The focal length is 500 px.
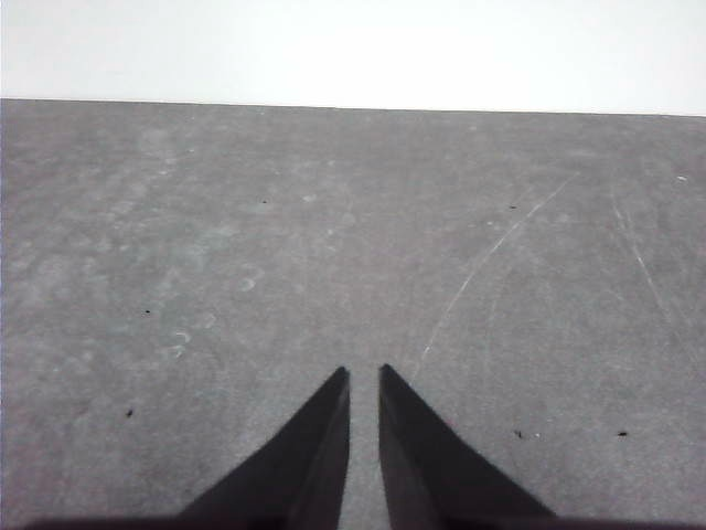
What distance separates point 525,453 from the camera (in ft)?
0.791

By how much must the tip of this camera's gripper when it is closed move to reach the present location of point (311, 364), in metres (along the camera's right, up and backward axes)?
(-0.030, -0.029, -0.162)

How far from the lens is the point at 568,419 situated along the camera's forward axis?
25.9 centimetres

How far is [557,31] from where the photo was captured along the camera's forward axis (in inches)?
24.54

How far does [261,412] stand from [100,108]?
1.856 ft

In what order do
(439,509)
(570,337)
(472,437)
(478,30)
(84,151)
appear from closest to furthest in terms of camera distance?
(439,509) < (472,437) < (570,337) < (84,151) < (478,30)

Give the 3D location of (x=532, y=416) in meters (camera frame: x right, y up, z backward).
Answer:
(0.088, -0.080, -0.259)

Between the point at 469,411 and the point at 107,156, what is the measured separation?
458 millimetres

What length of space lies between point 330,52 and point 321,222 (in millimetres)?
321

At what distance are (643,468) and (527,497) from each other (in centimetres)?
20.8

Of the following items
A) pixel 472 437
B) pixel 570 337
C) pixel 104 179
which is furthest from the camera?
pixel 104 179

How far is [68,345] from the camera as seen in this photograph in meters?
0.291

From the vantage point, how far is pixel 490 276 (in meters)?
0.363

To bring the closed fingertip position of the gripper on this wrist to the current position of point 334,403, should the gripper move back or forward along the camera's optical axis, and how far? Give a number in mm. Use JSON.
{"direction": "back", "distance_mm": 23}

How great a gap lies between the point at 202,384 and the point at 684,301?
32.1cm

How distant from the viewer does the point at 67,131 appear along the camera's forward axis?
22.85 inches

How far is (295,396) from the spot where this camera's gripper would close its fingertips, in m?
0.153

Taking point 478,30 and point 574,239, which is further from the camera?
point 478,30

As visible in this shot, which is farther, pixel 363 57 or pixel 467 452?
pixel 363 57

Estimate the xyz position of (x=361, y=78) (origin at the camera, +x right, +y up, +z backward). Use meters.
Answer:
(-0.001, 0.243, -0.657)

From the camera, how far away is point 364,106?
678mm

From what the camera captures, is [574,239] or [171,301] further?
[574,239]

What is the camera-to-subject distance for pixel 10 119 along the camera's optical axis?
0.610 metres

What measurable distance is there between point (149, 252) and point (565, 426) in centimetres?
30.5

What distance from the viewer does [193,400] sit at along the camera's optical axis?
0.858ft

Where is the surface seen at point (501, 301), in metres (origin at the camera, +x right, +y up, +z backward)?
(0.095, -0.026, -0.339)

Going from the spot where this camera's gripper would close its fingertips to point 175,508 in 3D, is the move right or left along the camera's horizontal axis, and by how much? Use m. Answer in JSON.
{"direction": "left", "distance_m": 0.080}
